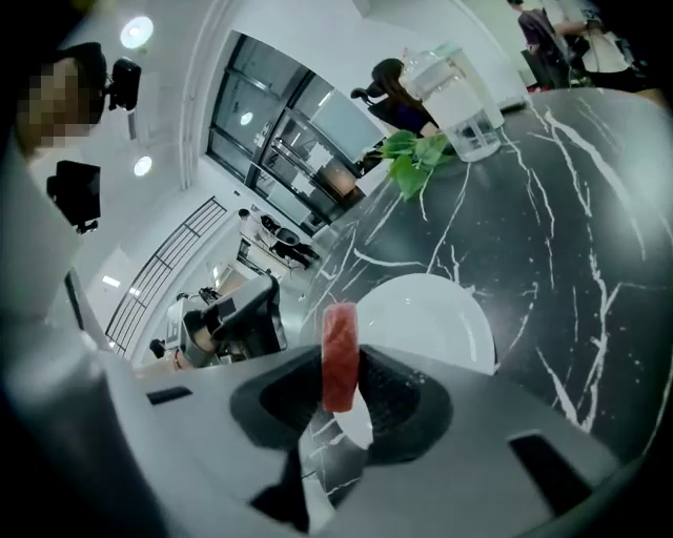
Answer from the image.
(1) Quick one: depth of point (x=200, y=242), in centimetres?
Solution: About 362.5 centimetres.
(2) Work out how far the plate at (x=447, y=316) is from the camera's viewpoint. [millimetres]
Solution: About 105 millimetres.
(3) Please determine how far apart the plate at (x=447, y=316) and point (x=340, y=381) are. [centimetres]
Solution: About 9.0 centimetres.
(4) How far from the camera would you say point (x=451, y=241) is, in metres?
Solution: About 0.150 metres.
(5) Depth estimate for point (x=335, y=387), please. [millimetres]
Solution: About 78 millimetres.
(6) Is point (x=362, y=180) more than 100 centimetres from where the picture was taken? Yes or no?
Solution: Yes.
